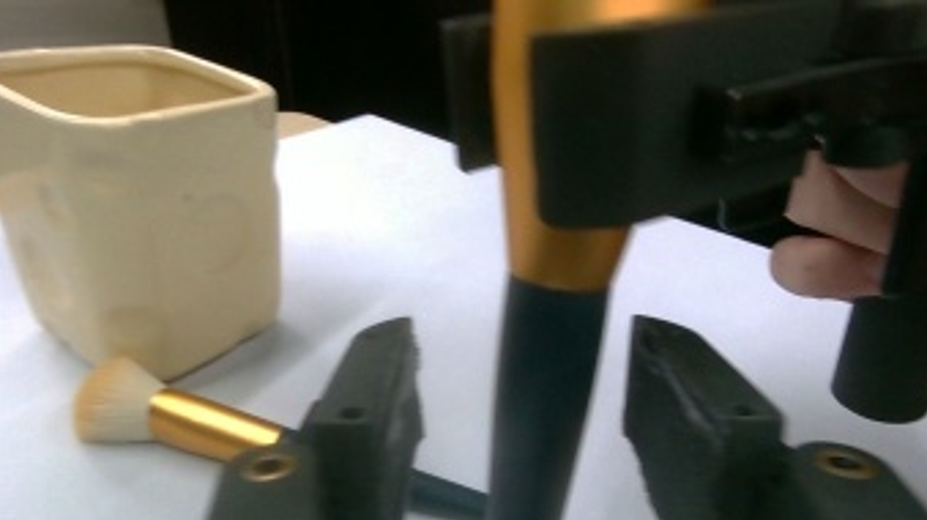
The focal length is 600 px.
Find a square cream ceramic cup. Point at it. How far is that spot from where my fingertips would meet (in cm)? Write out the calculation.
Where the fingertips would meet: at (516, 368), depth ≈ 11.4 cm
Square cream ceramic cup: at (124, 130), depth ≈ 17.7 cm
Ahead = object depth - fingertip depth = 17.7 - 11.4 = 6.3 cm
Right of the fingertips ≈ -11.2 cm
Down from the fingertips ≈ -6.7 cm
Distance = sqrt(ahead^2 + right^2 + down^2) = sqrt(6.3^2 + (-11.2)^2 + (-6.7)^2) = 14.5 cm
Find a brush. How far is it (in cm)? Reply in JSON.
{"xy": [129, 409], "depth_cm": 20.6}
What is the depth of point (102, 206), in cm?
18.7
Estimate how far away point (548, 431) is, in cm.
9.3
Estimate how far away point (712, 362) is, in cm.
8.5
